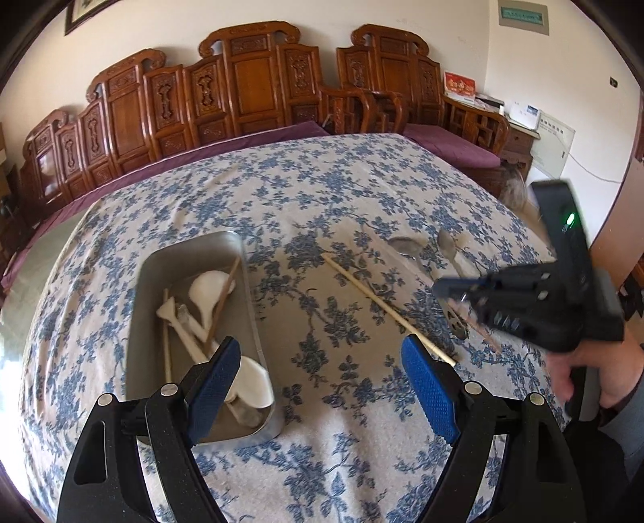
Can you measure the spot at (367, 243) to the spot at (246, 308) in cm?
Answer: About 17 centimetres.
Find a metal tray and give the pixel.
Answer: (141, 322)
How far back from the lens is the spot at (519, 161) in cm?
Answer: Roughly 111 centimetres.
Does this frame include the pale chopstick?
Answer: yes
